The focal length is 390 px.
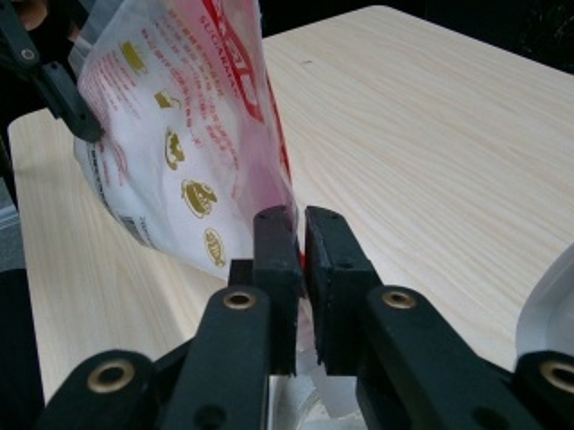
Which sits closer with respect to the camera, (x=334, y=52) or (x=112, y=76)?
(x=112, y=76)

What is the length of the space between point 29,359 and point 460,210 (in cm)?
38.7

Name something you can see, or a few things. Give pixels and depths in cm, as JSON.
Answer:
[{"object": "plastic bag", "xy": [178, 135], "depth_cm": 16.3}]

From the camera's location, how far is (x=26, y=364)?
32.1cm

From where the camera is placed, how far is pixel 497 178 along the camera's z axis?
1.149 feet

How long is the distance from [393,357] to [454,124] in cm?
39.9

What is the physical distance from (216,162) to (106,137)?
0.080m

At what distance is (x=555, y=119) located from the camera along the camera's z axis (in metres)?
0.407

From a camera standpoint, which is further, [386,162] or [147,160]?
[386,162]

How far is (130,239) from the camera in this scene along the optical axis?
31.7 centimetres

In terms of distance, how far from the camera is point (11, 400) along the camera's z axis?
30.6 centimetres

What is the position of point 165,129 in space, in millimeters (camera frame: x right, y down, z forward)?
(-53, -37, 166)

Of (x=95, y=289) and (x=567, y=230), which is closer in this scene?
(x=95, y=289)

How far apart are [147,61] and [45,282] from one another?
221 mm

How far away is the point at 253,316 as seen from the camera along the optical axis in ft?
0.215

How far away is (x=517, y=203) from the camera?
0.329m

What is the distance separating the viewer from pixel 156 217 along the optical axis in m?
0.198

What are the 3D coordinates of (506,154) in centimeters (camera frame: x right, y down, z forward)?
(20.2, -5.6, 37.2)
